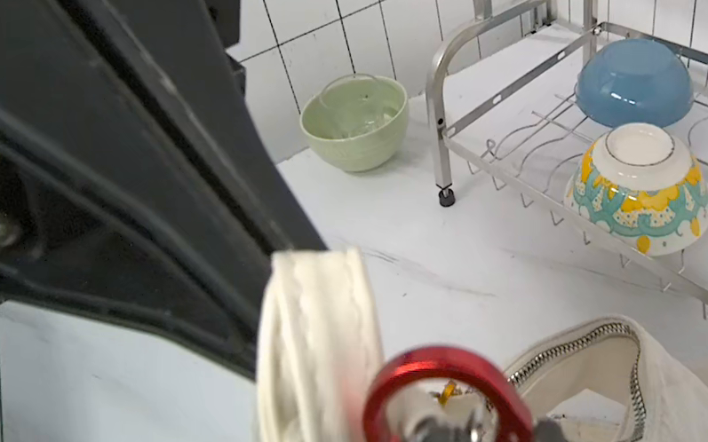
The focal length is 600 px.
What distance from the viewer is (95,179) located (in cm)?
10.7

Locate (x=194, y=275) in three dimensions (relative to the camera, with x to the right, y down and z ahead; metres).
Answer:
(-0.025, 0.007, 0.112)

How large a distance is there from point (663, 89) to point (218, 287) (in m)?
0.50

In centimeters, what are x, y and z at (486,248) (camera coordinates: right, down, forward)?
(12.2, 2.2, 54.1)

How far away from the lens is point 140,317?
5.22 inches

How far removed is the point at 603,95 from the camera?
1.681 feet

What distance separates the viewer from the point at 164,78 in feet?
0.38

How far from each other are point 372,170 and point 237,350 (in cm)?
54.5

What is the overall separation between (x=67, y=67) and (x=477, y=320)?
422mm

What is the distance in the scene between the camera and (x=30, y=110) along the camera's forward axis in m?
0.11

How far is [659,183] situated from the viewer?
40.0cm

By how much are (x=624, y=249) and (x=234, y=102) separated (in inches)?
13.94

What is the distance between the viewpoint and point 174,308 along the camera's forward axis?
0.13 m

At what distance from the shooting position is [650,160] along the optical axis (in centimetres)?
40.6

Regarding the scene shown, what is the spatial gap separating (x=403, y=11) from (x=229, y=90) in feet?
2.21

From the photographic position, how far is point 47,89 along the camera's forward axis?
0.11m

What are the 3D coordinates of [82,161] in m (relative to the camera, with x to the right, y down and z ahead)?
(-0.041, -0.010, 0.107)
